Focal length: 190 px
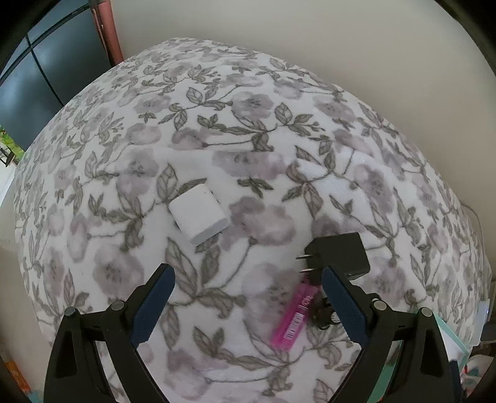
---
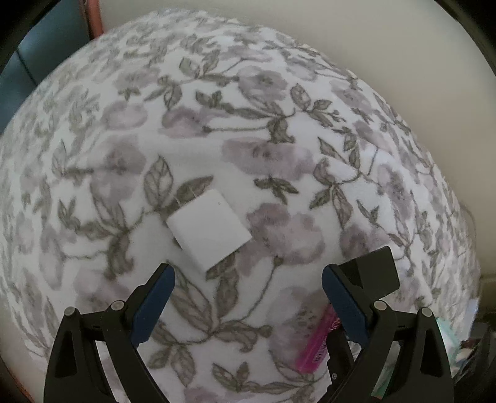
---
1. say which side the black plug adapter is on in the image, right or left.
right
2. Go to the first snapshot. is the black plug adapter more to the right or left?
right
